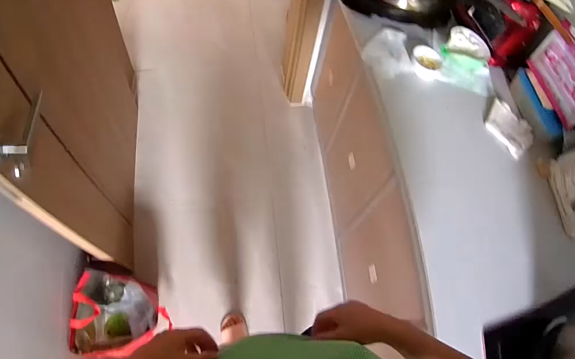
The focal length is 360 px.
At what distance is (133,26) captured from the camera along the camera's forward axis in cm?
185.3

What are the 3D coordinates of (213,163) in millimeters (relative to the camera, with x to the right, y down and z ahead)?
(-330, -68, 1559)

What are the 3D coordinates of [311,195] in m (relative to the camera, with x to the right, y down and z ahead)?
(0.107, 0.072, 1.573)

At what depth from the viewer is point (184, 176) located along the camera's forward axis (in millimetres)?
1500

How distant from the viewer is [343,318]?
47.8 centimetres

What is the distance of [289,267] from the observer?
1.43m

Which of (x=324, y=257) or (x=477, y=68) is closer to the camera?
(x=477, y=68)

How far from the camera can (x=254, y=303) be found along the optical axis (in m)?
1.35

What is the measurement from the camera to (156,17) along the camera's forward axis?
190.7 centimetres

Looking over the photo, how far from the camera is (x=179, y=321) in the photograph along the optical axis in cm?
124.3

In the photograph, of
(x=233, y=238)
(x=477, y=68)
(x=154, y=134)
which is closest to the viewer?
(x=477, y=68)

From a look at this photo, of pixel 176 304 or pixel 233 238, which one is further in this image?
pixel 233 238

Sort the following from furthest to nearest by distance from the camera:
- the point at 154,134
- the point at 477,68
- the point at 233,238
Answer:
the point at 154,134 → the point at 233,238 → the point at 477,68

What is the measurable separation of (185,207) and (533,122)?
4.294ft

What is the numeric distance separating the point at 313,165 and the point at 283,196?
22.7 centimetres

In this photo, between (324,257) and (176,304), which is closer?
(176,304)

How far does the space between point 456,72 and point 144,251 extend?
51.27 inches

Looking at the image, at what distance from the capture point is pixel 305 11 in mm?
1256

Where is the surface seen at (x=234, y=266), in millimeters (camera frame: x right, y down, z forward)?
(-206, 354, 1390)

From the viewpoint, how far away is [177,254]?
1370 millimetres

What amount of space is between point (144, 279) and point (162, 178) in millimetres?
444

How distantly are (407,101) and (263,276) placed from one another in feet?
2.94

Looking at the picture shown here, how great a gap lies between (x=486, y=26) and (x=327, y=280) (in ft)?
3.75
